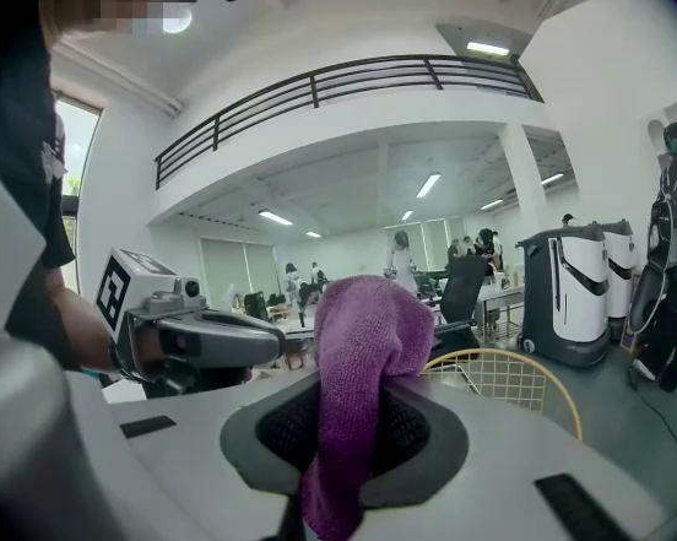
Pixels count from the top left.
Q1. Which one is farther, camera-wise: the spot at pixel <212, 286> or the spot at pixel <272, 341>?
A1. spot at pixel <212, 286>

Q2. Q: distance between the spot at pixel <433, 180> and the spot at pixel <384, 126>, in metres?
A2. 1.84

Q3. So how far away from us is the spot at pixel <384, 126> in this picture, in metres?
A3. 1.56

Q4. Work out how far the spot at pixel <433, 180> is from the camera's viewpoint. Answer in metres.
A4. 2.91

